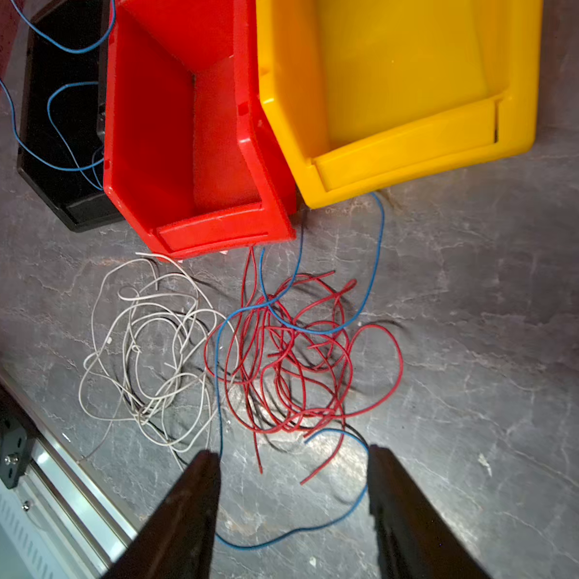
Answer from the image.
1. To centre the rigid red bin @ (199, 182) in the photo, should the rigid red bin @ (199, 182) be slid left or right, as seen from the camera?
right
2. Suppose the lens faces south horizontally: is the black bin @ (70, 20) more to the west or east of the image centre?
east
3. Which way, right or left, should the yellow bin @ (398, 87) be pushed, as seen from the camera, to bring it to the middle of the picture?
left
